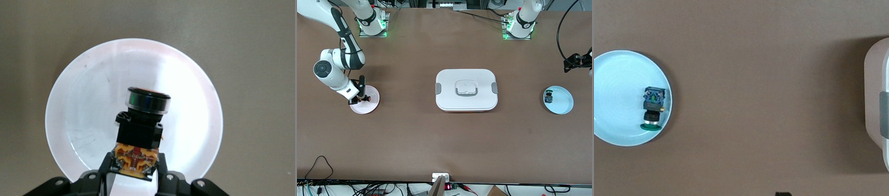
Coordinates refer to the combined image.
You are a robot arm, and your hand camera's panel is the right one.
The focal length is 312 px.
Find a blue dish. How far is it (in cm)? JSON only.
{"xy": [610, 107], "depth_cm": 60.0}
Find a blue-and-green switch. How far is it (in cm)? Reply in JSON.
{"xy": [653, 107], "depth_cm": 56.8}
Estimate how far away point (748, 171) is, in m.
0.60
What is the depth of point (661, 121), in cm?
58.7
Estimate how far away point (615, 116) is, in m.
0.60
